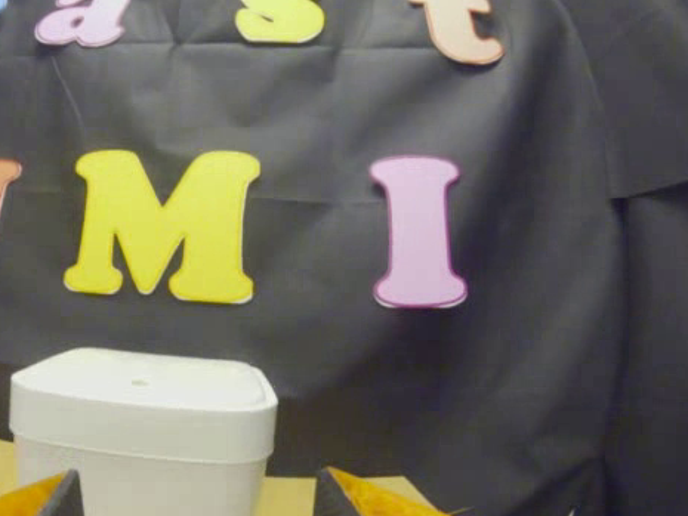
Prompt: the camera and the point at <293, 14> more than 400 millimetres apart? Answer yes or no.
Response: Yes

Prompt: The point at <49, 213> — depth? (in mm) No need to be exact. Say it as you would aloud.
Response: Seven hundred sixty-three millimetres

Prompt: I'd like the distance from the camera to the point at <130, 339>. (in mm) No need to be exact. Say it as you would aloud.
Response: Seven hundred sixty millimetres

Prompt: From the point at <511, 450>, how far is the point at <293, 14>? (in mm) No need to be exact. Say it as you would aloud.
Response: One thousand eighty-one millimetres

